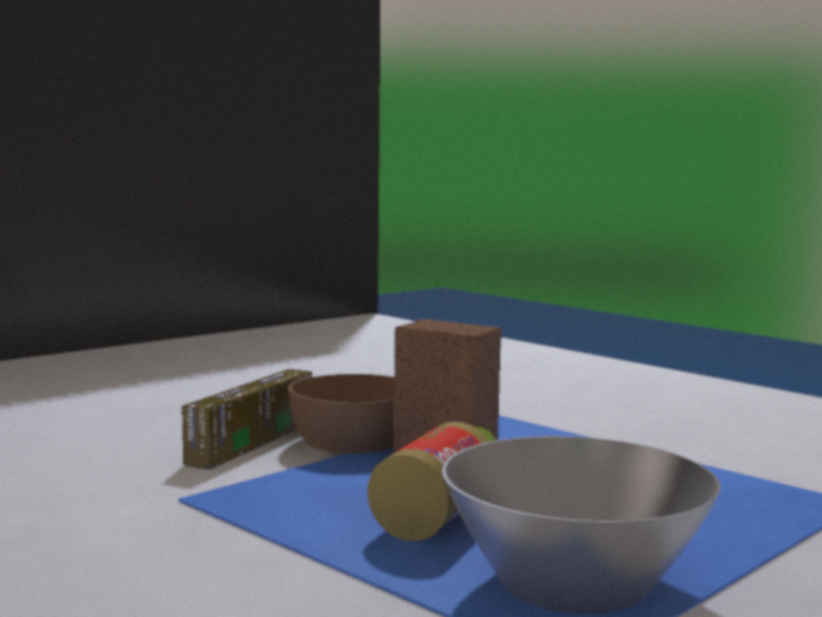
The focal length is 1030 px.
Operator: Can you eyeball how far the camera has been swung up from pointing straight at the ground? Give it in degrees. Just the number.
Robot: 81
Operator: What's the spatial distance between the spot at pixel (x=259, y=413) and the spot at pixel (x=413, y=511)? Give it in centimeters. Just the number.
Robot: 25.1
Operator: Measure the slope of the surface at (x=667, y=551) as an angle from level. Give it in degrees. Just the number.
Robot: 61
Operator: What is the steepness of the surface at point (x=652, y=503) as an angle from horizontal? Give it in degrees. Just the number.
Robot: 61
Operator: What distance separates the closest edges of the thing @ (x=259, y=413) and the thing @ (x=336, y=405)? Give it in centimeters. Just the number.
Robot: 0.8
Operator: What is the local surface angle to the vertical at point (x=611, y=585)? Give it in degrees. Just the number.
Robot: 31
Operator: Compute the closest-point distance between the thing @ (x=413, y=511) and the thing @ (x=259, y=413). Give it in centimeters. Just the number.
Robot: 17.3
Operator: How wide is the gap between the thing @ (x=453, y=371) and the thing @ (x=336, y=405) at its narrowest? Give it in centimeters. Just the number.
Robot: 0.4
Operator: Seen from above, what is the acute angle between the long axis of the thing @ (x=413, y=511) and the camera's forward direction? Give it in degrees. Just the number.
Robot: 24
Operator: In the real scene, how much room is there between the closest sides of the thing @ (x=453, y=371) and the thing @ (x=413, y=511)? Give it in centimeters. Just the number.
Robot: 1.5
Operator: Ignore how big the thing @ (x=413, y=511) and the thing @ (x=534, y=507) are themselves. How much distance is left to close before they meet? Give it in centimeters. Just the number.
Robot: 2.2
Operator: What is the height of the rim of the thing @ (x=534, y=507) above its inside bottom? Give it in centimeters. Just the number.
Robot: 6.3
